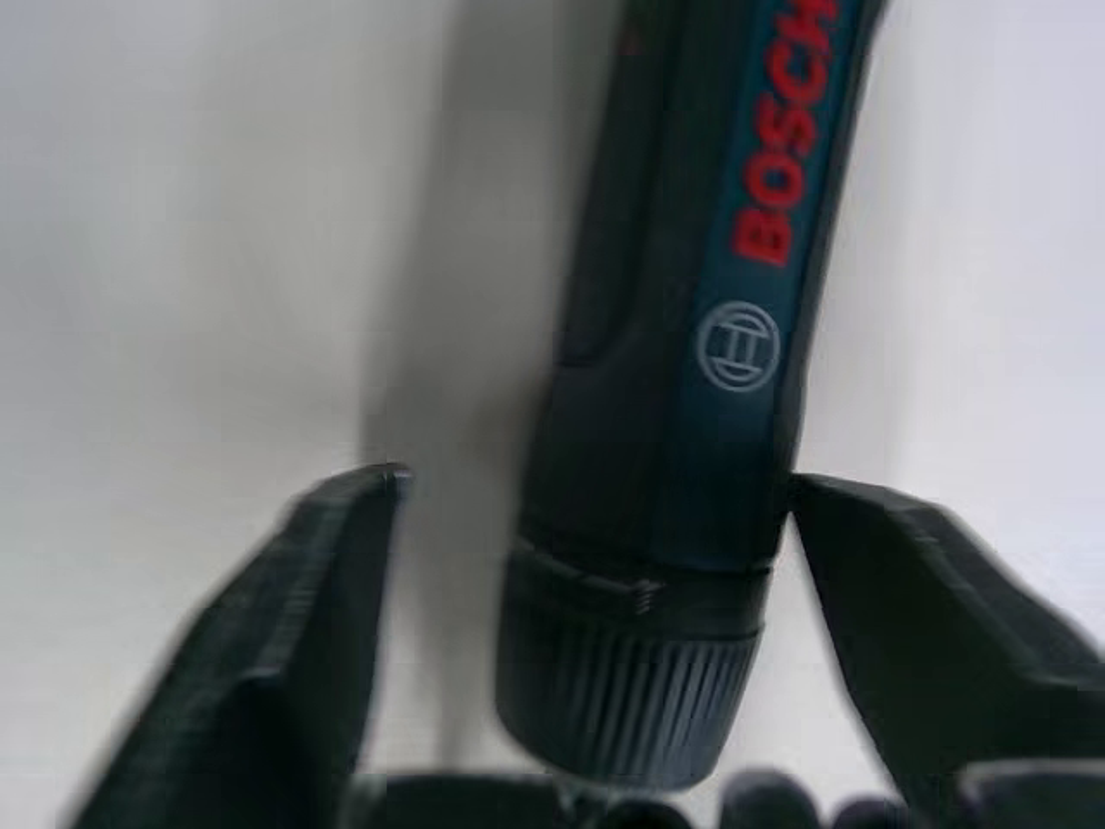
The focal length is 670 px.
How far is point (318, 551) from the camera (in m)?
0.070
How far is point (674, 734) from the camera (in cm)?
9.3
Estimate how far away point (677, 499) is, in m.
0.088
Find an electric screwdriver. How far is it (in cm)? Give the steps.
Pixel: (658, 467)
Edges: (558, 357), (801, 403)
Span in the image = sqrt((801 - 558)^2 + (403 - 357)^2) = 247 px
Physical span: about 3.5 cm
Depth = focal length * physical span / span in the image = 670 * 3.5 / 247 = 9.5 cm
